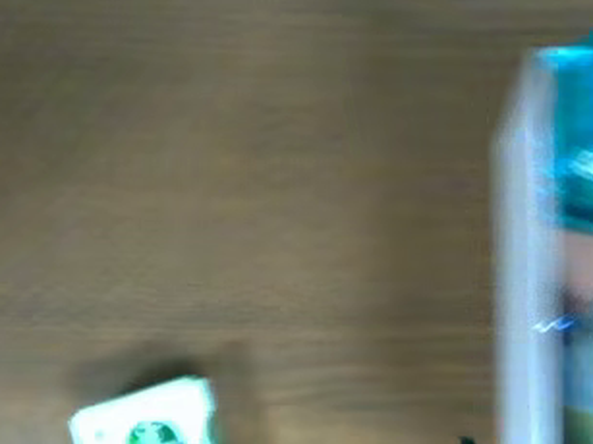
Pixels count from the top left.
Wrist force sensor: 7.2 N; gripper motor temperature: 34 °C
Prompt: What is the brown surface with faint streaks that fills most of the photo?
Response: a wood-grain surface

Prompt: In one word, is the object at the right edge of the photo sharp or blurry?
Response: Blurry

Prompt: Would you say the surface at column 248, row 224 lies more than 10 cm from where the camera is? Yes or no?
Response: yes

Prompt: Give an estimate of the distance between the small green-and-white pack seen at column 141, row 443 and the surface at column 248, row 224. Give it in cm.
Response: 11.1

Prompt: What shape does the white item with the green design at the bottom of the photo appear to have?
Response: It looks boxy, with straight edges and a slightly rounded corner.

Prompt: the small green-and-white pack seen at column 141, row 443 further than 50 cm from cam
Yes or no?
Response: no

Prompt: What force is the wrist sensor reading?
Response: 7.2 N

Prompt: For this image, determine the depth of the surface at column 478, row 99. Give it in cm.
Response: 30.4

